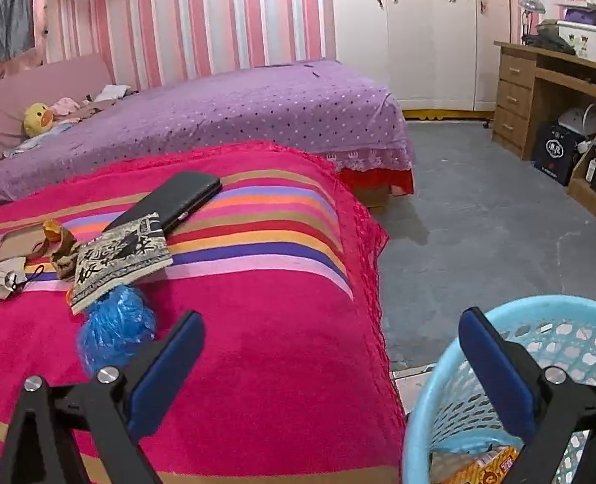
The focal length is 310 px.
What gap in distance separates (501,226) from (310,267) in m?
1.128

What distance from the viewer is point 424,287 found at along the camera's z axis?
2.876 feet

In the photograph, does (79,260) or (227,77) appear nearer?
(79,260)

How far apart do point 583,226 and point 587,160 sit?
42.7cm

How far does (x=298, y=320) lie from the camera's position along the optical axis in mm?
214

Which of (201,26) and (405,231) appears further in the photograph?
(201,26)

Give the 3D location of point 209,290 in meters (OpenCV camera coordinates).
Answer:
(-0.071, 0.039, 0.240)

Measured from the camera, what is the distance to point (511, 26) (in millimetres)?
1700

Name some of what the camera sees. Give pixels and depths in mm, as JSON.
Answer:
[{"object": "wooden desk", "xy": [567, 110], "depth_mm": 1232}, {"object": "blue wad", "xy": [115, 327], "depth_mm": 167}]

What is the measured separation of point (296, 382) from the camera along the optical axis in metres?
0.175

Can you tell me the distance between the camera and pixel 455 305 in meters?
0.800

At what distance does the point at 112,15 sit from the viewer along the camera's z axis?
2026 mm

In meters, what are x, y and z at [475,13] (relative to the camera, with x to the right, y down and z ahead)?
(1.383, -1.823, 1.673)

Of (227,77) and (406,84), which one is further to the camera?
(406,84)

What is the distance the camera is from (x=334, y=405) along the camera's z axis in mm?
166

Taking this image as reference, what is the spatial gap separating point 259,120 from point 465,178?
1076 millimetres

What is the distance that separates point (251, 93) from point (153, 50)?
85.36 inches

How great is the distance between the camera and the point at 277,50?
243.2 centimetres
